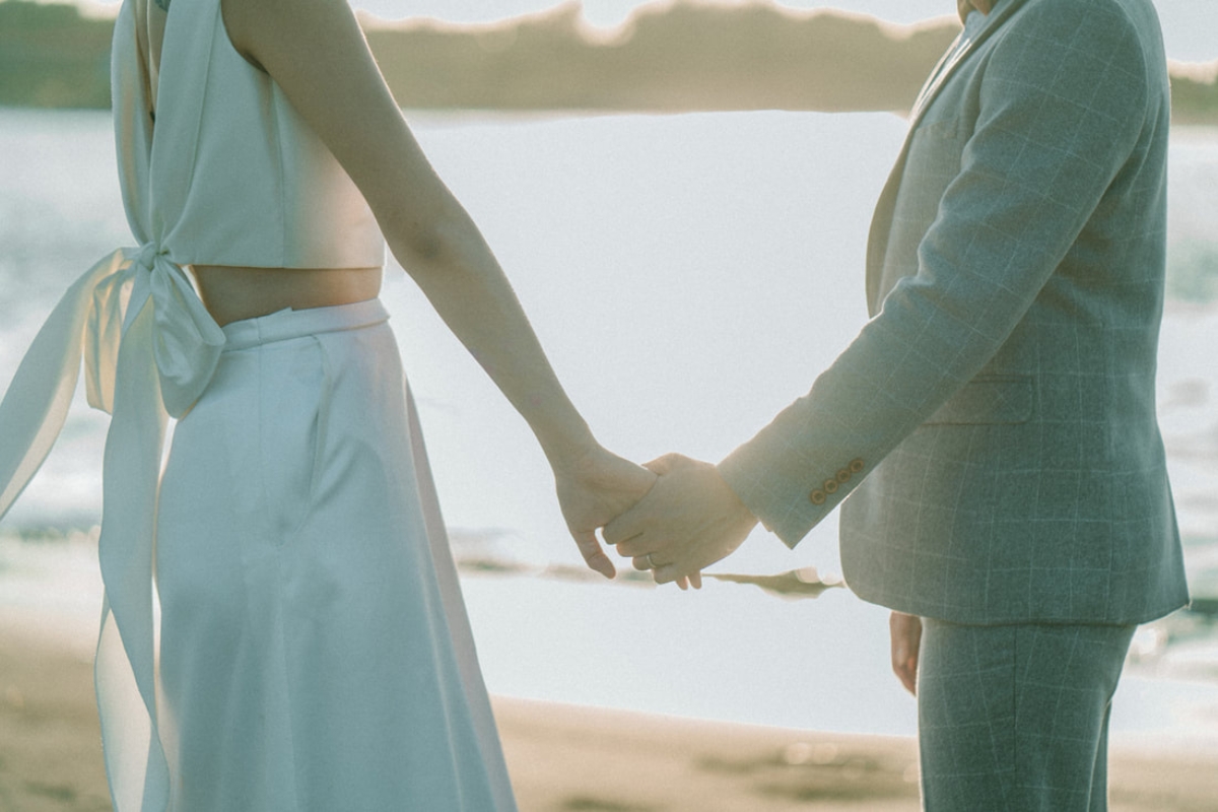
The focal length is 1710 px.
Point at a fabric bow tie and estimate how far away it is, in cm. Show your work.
Position in the image: (168, 334)
Endpoints: (124, 251), (181, 415)
Size in pixels = sqrt((181 - 124)^2 + (415 - 251)^2) = 174 px
True size ≈ 20.3 cm
Depth = focal length * true size / size in pixels = 1710 * 20.3 / 174 = 199.5 cm
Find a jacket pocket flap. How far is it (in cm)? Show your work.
Position in the image: (988, 402)
Endpoints: (924, 423), (1031, 392)
Size in pixels = sqrt((1031 - 924)^2 + (423 - 392)^2) = 111 px
True size ≈ 13.7 cm
Depth = focal length * true size / size in pixels = 1710 * 13.7 / 111 = 211.1 cm
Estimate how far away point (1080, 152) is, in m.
1.991
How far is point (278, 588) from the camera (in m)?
1.911
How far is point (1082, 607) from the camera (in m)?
2.039
